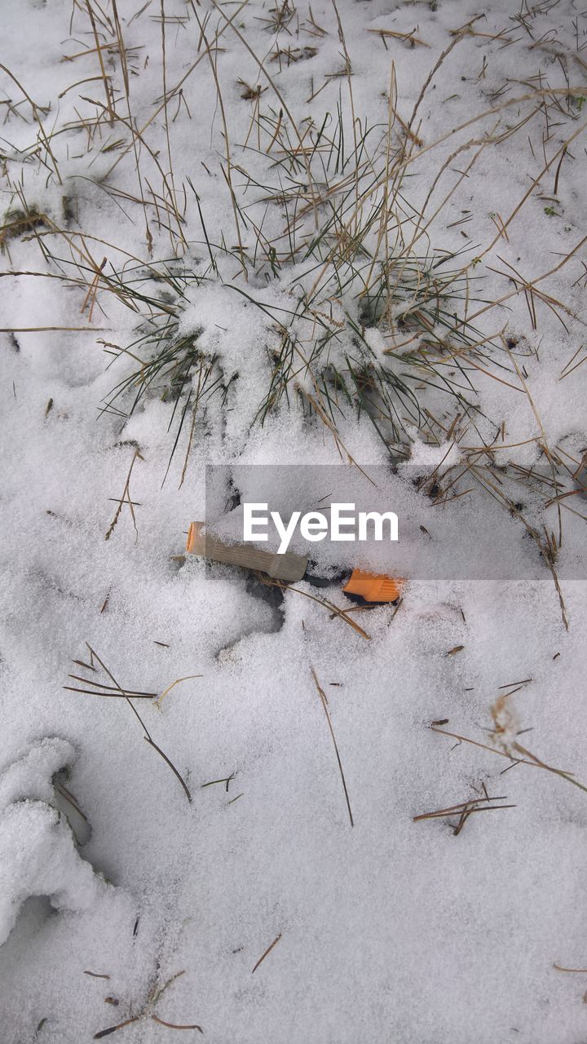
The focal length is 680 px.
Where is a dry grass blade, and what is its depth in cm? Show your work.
Location: (142, 723)
Opposite edges: (86, 642), (190, 802)
Size in pixels = sqrt((190 - 86)^2 + (802 - 642)^2) = 191 px
Physical size ≈ 13.1 cm
Distance = focal length * physical size / size in pixels = 680 * 13.1 / 191 = 46.6 cm
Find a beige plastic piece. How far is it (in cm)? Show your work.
Location: (245, 555)
Opposite edges: (187, 539), (304, 572)
Size in pixels = sqrt((304 - 187)^2 + (572 - 539)^2) = 122 px
Physical size ≈ 9.0 cm
Distance = focal length * physical size / size in pixels = 680 * 9.0 / 122 = 50.2 cm
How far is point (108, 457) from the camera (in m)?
0.543
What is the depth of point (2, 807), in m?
0.459
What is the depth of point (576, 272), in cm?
56.6
